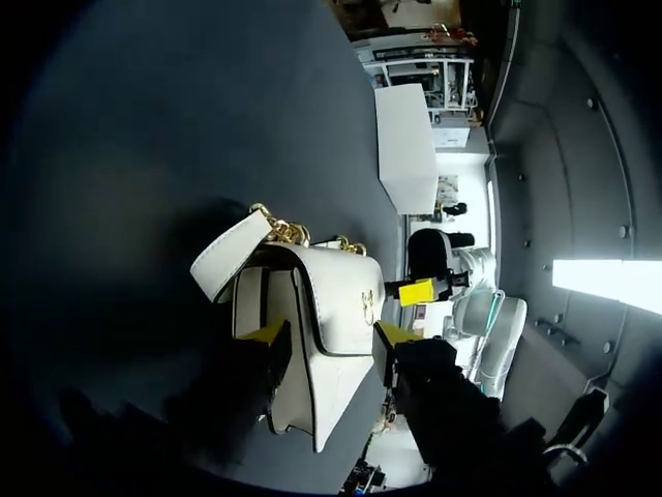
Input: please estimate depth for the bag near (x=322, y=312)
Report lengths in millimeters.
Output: It's 117 mm away.
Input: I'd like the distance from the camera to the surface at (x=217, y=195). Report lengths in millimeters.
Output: The depth is 120 mm.
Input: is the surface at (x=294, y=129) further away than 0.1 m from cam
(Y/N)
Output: Y
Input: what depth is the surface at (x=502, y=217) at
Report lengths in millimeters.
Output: The depth is 3754 mm.
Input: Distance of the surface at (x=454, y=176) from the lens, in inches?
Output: The camera is 181.1 in from the surface at (x=454, y=176).
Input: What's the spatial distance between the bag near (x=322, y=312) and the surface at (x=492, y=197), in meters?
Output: Looks like 5.599 m.
